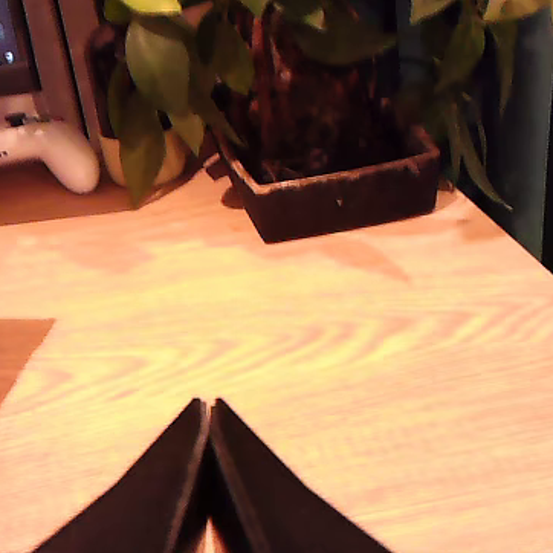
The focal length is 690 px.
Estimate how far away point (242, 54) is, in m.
0.419
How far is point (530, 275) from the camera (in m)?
0.379
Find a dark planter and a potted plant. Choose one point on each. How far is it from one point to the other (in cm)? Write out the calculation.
Dark planter: pixel (390, 191), depth ≈ 43.3 cm
Potted plant: pixel (257, 43), depth ≈ 45.3 cm
Gap in the image plane ≈ 12.8 cm
Depth gap = 45.3 - 43.3 = 2.0 cm
Straight-line distance = sqrt(gap in the image plane^2 + depth gap^2) = sqrt(12.8^2 + 2.0^2) = 13.0 cm
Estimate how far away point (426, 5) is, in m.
0.366
